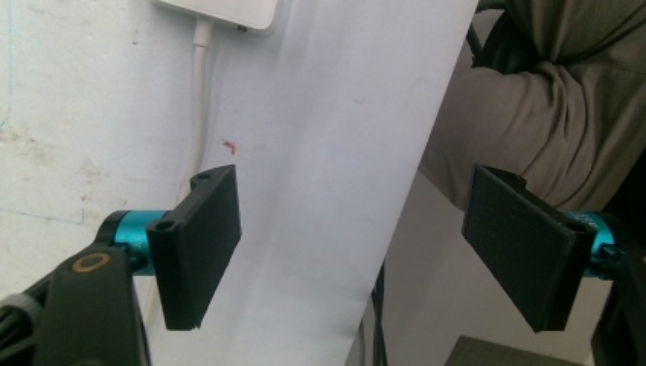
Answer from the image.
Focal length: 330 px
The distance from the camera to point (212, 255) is 0.090 m.
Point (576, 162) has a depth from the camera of 0.380 m.
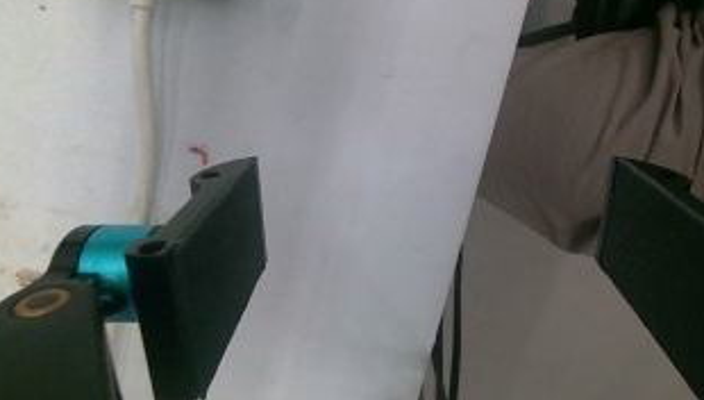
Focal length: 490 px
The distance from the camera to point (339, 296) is 0.282 m.
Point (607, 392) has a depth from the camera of 1.118 m.
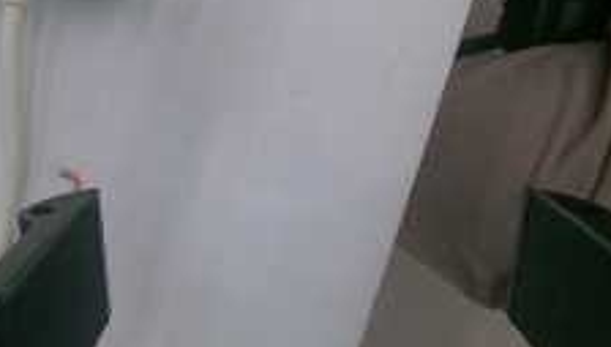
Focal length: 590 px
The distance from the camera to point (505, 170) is 0.419 m.
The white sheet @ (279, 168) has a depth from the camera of 0.258 m.
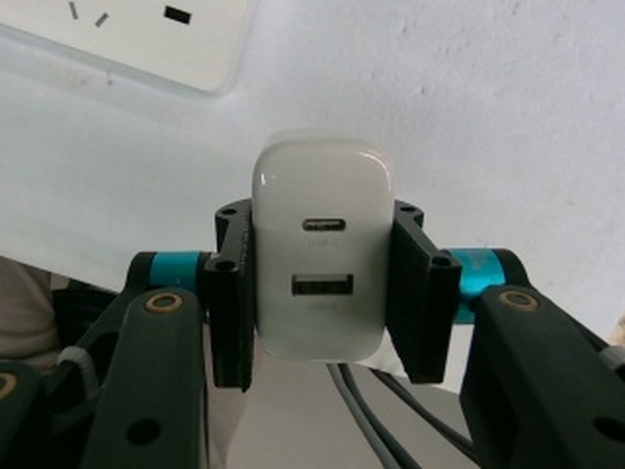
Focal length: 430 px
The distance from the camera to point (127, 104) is 0.226 m.
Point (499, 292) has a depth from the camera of 0.078 m.
